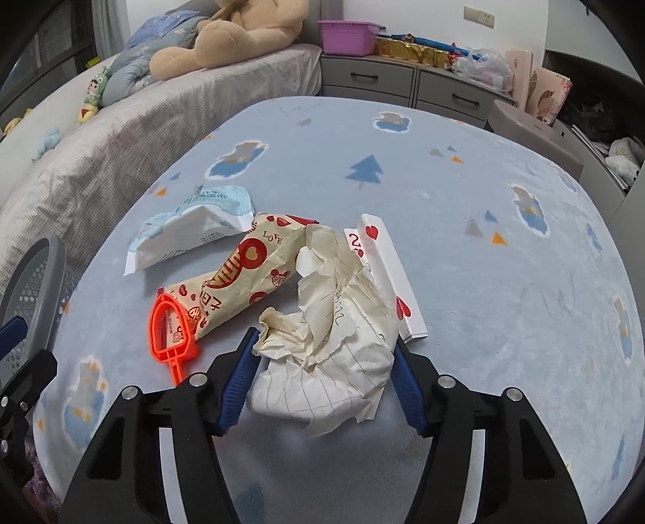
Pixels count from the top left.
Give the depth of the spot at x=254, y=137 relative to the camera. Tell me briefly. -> It's 28.7 cm away.
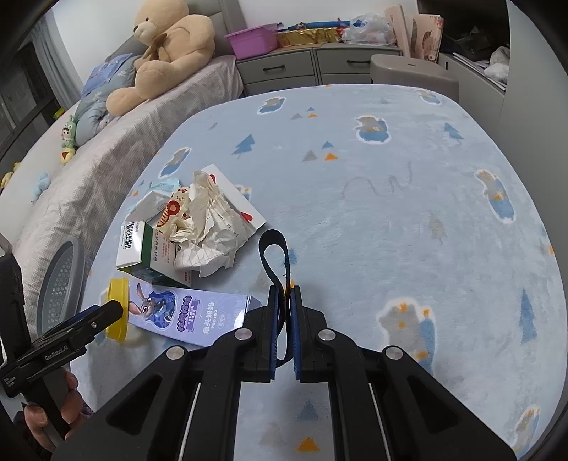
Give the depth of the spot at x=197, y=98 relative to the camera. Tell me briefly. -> It's 78.6 cm away.
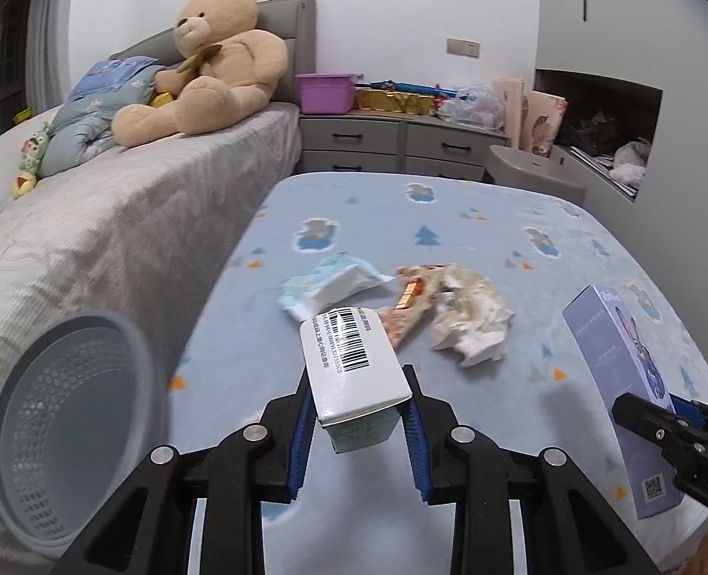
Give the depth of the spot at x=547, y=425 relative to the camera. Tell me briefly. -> It's 20.0 cm away.
